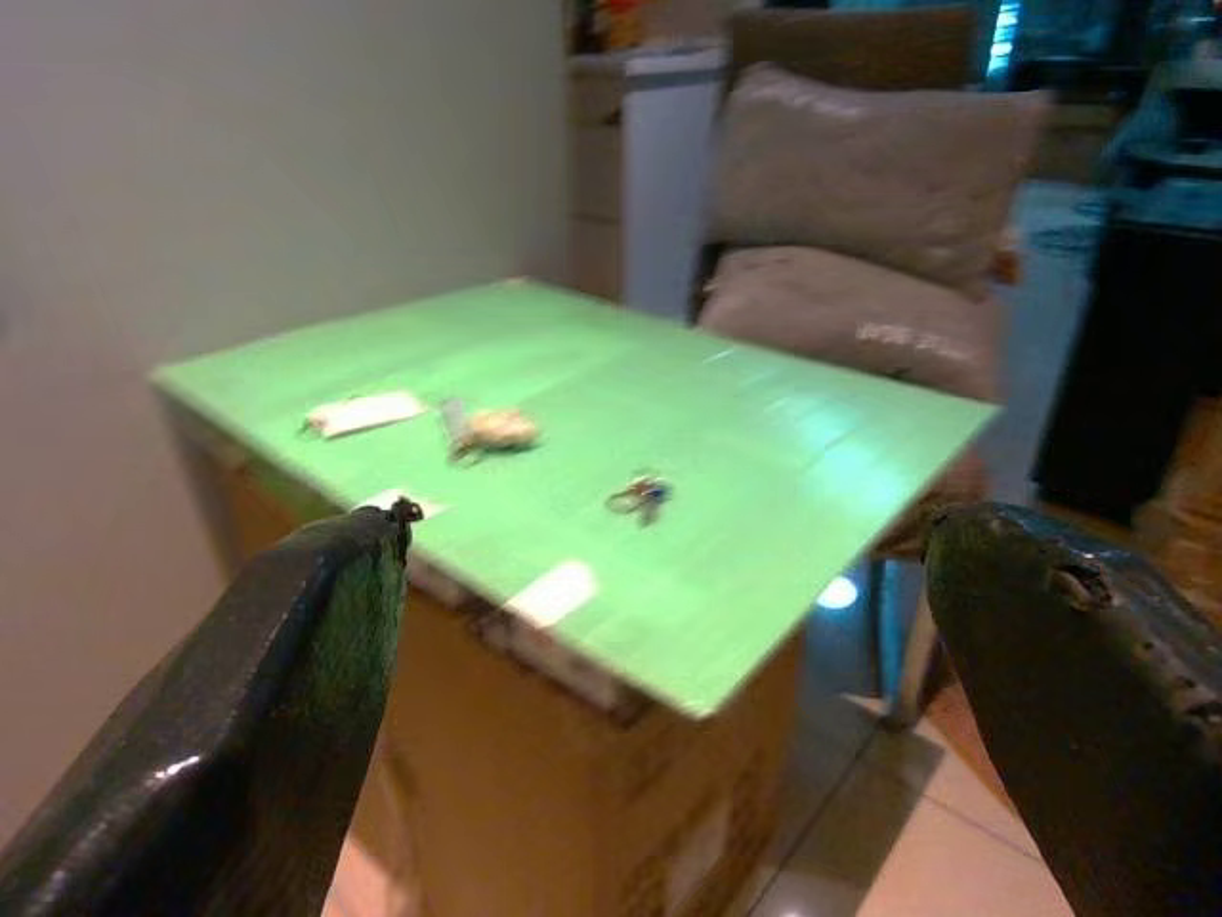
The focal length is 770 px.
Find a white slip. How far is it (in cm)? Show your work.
Location: (365, 415)
Edges: (306, 426), (418, 399)
Span in pixels = sqrt((418 - 306)**2 + (426 - 399)**2) = 115 px
True span ~ 9.5 cm
Distance = focal length * true span / span in pixels = 770 * 9.5 / 115 = 63.6 cm
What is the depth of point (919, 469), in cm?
57.0
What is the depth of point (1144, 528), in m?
1.001
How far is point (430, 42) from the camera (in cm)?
83.6
